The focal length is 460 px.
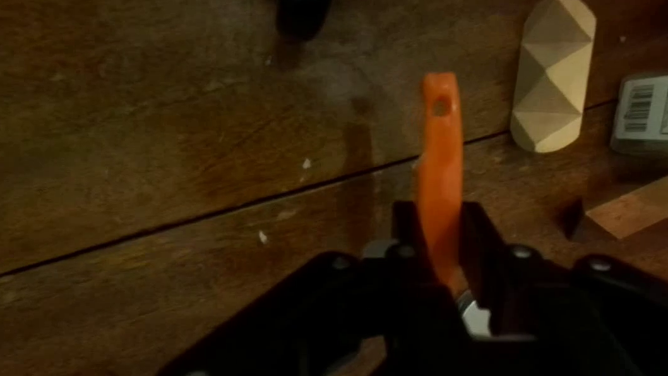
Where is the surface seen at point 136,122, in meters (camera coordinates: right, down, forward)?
(-0.086, -0.028, 0.204)

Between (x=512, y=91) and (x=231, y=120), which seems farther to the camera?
(x=512, y=91)

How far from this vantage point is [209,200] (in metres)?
0.213

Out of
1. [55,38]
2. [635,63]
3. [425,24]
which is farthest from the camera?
[635,63]

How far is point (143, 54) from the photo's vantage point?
20.1cm

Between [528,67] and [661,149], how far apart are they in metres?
0.072

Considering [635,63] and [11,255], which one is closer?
[11,255]

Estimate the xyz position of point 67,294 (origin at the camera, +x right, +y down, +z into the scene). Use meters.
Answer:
(-0.117, 0.047, 0.209)

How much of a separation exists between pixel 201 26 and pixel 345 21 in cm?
6.4

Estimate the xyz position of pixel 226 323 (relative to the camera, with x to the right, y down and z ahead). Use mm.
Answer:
(-23, 29, 99)

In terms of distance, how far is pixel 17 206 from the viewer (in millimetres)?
201

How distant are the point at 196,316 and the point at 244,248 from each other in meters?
0.039

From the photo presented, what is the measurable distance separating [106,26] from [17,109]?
0.163ft

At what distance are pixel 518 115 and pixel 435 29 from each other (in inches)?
2.32

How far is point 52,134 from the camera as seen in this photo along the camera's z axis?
199 millimetres

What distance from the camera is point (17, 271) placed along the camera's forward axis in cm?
20.6

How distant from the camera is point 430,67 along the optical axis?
22.2 centimetres

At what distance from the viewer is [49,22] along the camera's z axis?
0.194 meters

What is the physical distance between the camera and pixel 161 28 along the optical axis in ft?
0.660

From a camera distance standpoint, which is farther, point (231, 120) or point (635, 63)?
point (635, 63)

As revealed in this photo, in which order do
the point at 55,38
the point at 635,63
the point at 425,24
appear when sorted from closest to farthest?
1. the point at 55,38
2. the point at 425,24
3. the point at 635,63

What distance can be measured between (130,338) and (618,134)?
0.850 feet

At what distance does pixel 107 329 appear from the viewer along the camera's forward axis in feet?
0.701
